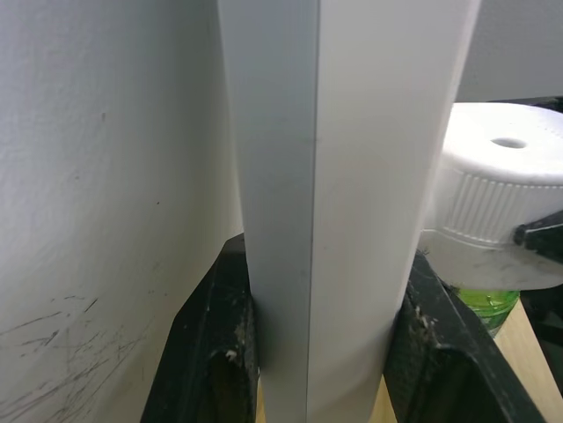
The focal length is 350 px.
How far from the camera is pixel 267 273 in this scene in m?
0.06

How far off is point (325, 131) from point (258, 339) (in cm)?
4.5

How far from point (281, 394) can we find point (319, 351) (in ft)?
0.07

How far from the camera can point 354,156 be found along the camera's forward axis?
5.1 cm

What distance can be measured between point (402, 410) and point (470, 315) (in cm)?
2.2

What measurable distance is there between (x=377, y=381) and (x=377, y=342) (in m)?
0.02

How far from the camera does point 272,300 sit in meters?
0.06

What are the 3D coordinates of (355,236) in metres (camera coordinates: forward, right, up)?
(0.054, 0.012, -0.004)

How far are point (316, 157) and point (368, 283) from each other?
23 millimetres

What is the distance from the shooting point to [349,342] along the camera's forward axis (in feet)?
0.21

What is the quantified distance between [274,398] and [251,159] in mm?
58

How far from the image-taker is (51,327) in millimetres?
80

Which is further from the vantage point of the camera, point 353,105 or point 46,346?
point 46,346

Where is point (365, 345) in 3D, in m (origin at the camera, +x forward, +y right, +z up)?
(0.066, 0.016, -0.026)

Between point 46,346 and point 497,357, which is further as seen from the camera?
point 46,346

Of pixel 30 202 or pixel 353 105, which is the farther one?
pixel 30 202

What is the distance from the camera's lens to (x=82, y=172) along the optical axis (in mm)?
78

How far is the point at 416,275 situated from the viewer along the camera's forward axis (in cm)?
6.7

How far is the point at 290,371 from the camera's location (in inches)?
2.80

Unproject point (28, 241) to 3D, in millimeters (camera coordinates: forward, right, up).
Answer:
(71, -51, -6)

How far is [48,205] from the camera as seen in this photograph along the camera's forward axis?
7.3cm
